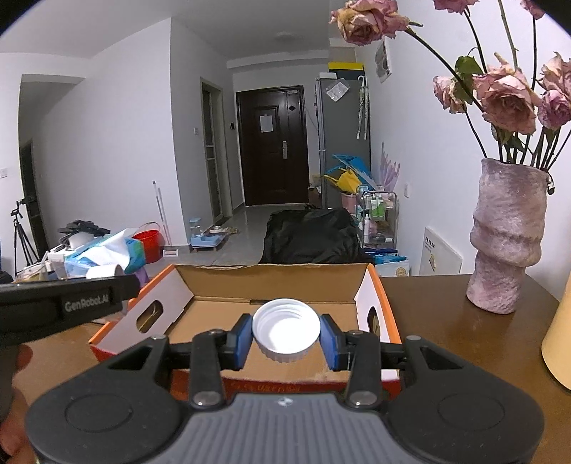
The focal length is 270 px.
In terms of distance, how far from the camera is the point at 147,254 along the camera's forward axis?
101.40 inches

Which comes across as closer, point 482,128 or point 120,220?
point 482,128

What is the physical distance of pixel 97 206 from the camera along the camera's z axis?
2589 millimetres

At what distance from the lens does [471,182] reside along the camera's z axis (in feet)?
2.58

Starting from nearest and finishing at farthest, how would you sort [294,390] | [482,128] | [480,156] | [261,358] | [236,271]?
[294,390]
[261,358]
[236,271]
[482,128]
[480,156]

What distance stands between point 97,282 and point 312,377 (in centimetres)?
24.7

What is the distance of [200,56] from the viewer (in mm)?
2596

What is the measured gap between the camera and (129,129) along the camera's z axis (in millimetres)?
2242

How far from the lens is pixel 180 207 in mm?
2562

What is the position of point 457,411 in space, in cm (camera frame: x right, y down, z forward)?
(3.9, 3.5, 4.4)

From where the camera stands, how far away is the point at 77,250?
38.8cm

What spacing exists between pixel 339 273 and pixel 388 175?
186.4 centimetres

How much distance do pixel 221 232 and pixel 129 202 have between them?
1160 millimetres

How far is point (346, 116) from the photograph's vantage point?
2488 millimetres

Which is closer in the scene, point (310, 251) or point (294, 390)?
point (294, 390)

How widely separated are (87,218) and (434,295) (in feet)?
11.87

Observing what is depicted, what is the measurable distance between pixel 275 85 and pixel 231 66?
84.0 cm

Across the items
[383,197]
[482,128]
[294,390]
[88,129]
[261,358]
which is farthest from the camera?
[88,129]

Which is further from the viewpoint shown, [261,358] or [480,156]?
[480,156]

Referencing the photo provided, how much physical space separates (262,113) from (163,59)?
2.34m

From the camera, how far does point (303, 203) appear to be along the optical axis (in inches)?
180.44

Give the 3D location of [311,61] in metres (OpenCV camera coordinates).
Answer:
(0.424, -3.283, 3.551)

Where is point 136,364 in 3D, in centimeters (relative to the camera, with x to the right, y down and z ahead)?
(-5.1, 3.6, 7.4)
